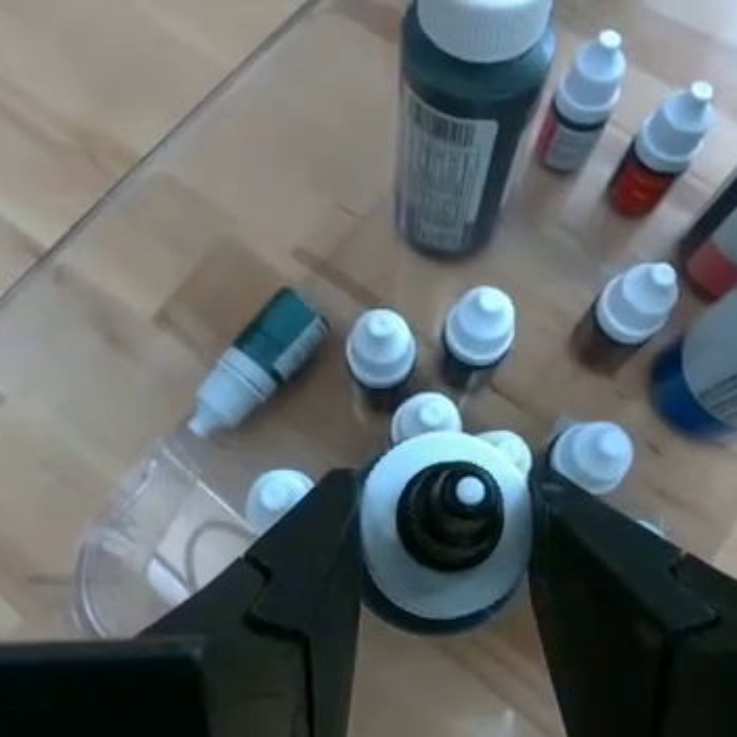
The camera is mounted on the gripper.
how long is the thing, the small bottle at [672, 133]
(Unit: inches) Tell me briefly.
Roughly 1.9 inches at its longest.

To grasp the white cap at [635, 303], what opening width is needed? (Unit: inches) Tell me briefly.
I'd say 0.8 inches.

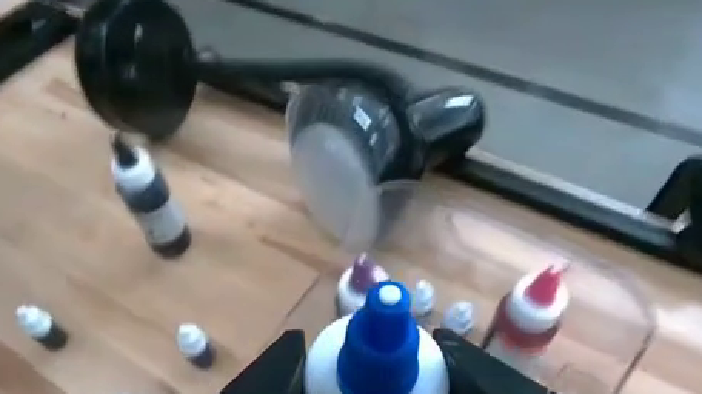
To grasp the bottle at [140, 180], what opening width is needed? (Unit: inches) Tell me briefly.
I'd say 1.3 inches.

